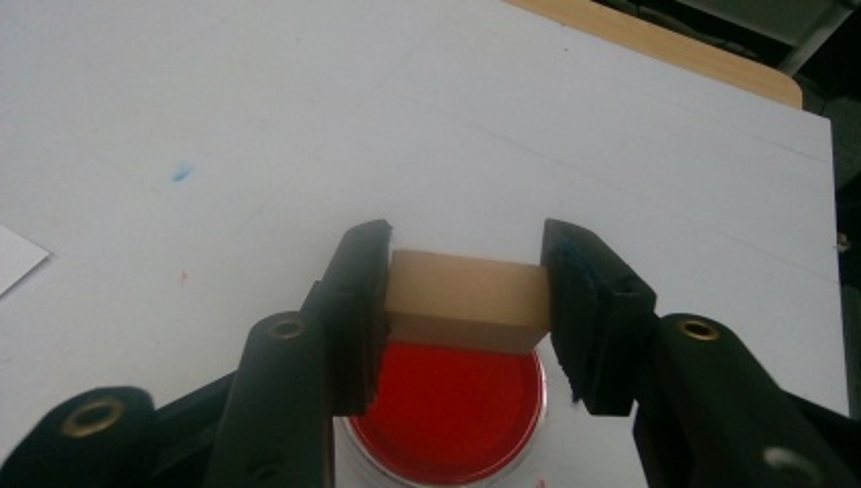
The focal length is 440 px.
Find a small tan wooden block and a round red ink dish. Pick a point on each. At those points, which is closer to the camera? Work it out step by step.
Small tan wooden block: pixel (468, 297), depth ≈ 9.0 cm
Round red ink dish: pixel (447, 413), depth ≈ 15.7 cm
Comparison: 9.0 < 15.7
Answer: small tan wooden block
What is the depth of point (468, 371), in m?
0.17
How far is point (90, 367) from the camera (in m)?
0.17
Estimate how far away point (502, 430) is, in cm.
15.6
